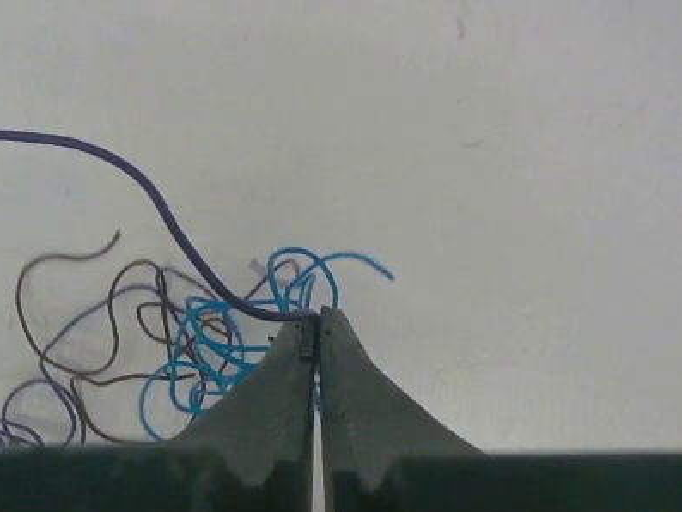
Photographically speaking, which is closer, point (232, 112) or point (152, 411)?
point (152, 411)

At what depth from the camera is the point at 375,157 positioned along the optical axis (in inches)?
13.43

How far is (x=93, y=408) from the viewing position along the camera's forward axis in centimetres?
30.3

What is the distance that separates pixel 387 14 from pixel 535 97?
0.091 m

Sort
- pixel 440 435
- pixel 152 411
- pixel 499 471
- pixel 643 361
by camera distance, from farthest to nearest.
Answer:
1. pixel 643 361
2. pixel 152 411
3. pixel 440 435
4. pixel 499 471

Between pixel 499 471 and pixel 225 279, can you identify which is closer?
pixel 499 471

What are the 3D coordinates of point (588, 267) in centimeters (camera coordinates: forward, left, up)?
(33.6, -12.3, -0.5)

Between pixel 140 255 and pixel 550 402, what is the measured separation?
208 millimetres

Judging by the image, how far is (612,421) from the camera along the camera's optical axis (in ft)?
1.048

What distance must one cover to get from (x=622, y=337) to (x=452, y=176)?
0.114 m

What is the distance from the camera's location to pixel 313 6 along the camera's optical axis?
35.8cm

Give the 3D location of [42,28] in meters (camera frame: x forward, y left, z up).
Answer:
(0.343, 0.157, 0.120)

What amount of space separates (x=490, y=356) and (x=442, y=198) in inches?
3.19

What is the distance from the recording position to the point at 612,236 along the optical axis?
1.118 feet

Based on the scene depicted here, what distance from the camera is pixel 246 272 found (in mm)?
323

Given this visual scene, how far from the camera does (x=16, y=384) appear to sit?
302 mm

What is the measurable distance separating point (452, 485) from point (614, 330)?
324mm

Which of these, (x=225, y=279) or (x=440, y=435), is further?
(x=225, y=279)

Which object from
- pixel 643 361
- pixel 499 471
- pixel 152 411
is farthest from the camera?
pixel 643 361

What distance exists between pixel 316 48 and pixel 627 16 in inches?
6.88

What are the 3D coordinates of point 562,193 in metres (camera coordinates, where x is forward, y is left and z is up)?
(0.344, -0.113, 0.032)

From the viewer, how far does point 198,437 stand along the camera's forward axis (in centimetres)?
8.1

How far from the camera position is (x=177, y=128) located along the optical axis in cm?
33.6
